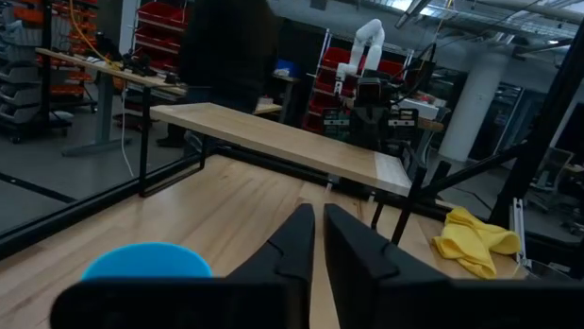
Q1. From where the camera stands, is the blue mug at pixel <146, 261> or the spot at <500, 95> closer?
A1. The blue mug at pixel <146, 261>.

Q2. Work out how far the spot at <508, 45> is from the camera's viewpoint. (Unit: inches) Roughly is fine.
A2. 167 inches.

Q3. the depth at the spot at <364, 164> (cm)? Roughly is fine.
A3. 45 centimetres.

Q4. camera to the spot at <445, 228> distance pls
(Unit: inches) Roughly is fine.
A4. 25 inches.

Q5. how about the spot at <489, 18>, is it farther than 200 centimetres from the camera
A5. Yes.

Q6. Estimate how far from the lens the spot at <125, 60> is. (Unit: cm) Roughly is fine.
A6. 250 centimetres.

